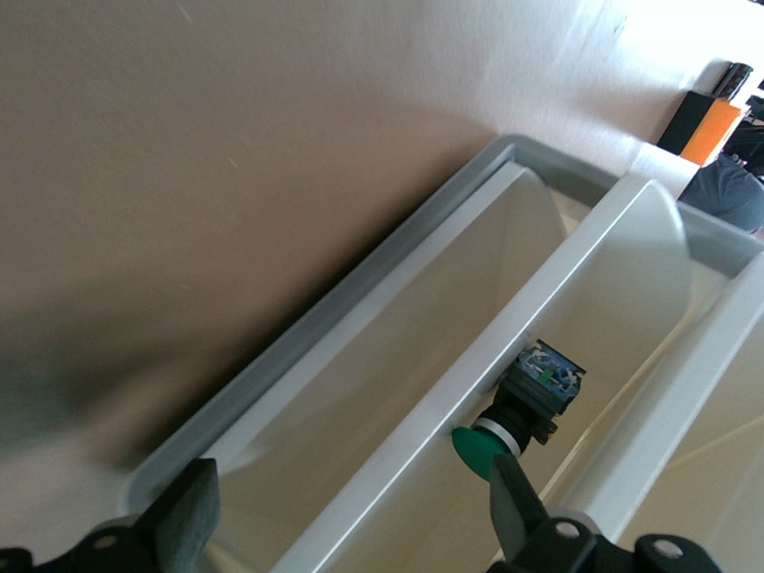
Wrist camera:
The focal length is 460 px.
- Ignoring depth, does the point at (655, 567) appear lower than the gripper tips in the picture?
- yep
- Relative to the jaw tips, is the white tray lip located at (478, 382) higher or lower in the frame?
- higher
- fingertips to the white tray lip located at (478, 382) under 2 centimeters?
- nope
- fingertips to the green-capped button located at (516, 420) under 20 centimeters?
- yep
